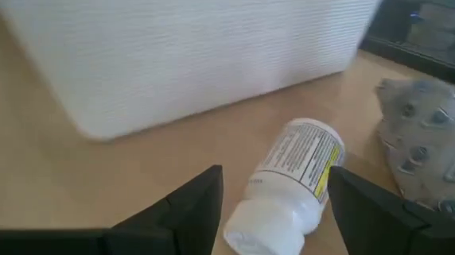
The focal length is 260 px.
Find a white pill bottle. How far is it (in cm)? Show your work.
Position in the image: (290, 186)
Edges: (252, 174), (322, 211)
Apparent size = sqrt((322 - 252)**2 + (211 - 174)**2) = 79 px
Real size ~ 4.4 cm
Distance from the camera = focal length * real size / apparent size = 260 * 4.4 / 79 = 14.5 cm
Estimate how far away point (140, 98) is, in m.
0.207
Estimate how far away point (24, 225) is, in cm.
16.5
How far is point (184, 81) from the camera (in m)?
0.217
